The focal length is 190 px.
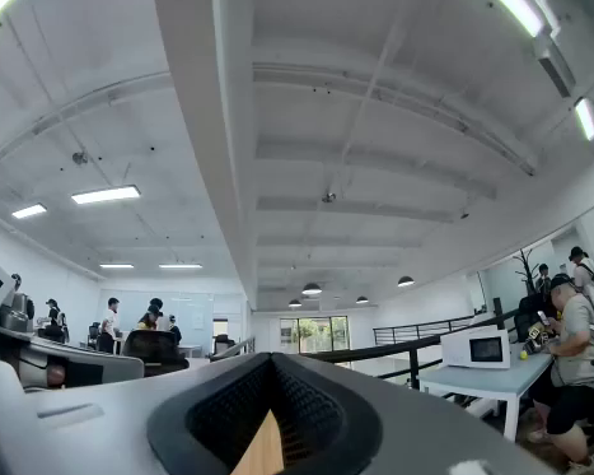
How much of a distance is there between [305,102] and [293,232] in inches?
130.26

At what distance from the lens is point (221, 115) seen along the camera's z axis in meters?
0.91

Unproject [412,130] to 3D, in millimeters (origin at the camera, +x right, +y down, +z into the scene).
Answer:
(1782, -1665, 2629)

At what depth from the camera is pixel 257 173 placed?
10.849 feet

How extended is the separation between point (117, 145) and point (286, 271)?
19.731ft

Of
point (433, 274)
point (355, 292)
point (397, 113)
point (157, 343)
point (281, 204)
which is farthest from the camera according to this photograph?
point (355, 292)

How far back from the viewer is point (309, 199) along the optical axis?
13.649 feet

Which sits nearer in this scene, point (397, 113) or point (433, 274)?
point (397, 113)

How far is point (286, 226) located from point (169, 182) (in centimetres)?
282.5

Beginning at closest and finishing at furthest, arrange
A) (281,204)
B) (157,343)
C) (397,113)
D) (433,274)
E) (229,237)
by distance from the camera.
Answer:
1. (157,343)
2. (229,237)
3. (397,113)
4. (281,204)
5. (433,274)

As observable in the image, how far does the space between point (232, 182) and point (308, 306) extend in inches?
244.55

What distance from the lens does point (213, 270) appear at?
5.66 m

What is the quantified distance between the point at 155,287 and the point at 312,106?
6.27 m

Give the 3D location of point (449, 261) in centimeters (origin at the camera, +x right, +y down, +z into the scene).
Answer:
(468.8, 60.4, 513.1)

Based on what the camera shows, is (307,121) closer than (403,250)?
Yes

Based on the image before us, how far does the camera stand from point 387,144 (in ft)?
9.50

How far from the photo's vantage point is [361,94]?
6.314 ft

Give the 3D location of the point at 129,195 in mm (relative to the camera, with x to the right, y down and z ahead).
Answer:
(-2216, -639, 2030)

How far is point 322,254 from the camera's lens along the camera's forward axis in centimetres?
619.1

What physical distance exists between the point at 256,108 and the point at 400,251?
245.53 inches

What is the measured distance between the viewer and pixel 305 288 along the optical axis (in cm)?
488.8

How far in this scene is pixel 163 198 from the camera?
3.43 meters

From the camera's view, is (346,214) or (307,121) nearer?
(307,121)
